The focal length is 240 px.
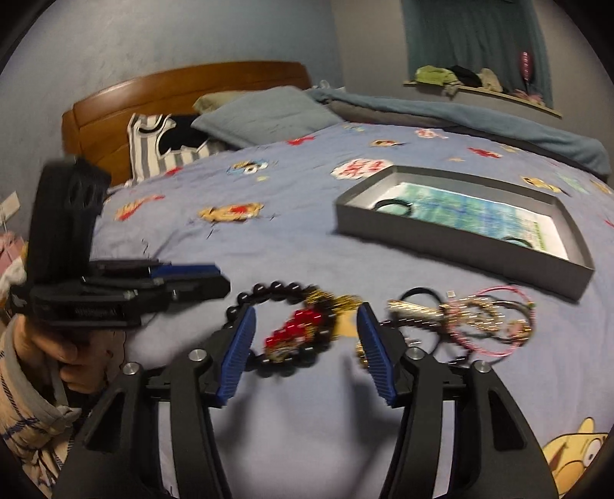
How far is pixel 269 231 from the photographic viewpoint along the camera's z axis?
0.283 m

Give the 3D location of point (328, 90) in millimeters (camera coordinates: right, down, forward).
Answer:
(152, -1003, 1213)

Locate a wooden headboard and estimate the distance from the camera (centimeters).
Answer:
[184, 88], 90.3 centimeters

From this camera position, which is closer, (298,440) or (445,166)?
(298,440)

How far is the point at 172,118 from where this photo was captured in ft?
2.752

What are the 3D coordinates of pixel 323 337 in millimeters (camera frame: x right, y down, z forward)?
(13, 56, 148)

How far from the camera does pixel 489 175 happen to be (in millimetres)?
375

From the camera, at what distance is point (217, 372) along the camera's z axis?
2.71 inches

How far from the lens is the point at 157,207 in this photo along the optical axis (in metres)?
0.398

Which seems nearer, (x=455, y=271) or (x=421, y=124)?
(x=455, y=271)

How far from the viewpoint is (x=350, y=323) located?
0.519 ft

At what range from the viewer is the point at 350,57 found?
178.9 cm

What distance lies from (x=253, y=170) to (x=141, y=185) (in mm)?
445

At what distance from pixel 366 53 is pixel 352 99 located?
4.262 feet

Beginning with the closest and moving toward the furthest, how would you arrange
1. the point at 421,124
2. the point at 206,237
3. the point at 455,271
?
the point at 455,271, the point at 206,237, the point at 421,124

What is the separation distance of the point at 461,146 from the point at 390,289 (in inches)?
29.20

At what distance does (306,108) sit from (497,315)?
1.223 m

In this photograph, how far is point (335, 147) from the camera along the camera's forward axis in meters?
0.643
